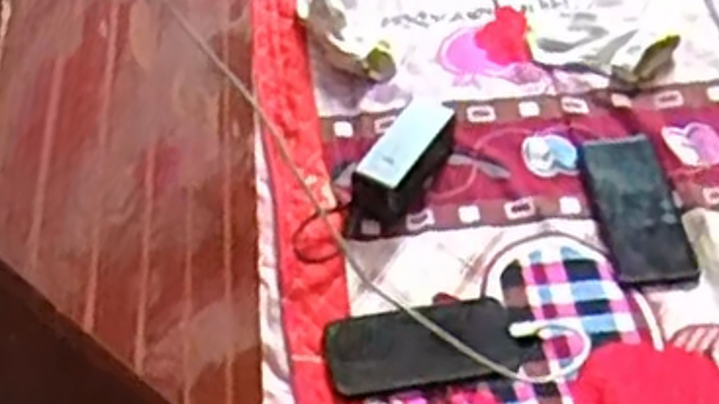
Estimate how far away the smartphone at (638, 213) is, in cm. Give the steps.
Edge pixels: (611, 139), (662, 287)
Actual span across the line of sight: about 15.1 cm
Span in the image = sqrt((662 - 611)^2 + (287 - 139)^2) = 157 px
Focal length: about 1180 px
Depth = focal length * actual span / span in the image = 1180 * 15.1 / 157 = 113.5 cm
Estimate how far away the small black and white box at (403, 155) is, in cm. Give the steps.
Edge pixels: (437, 103), (370, 219)
Actual span across the line of sight: about 13.3 cm
Span in the image = sqrt((437 - 370)^2 + (219 - 103)^2) = 134 px
Depth = focal length * actual span / span in the image = 1180 * 13.3 / 134 = 117.1 cm
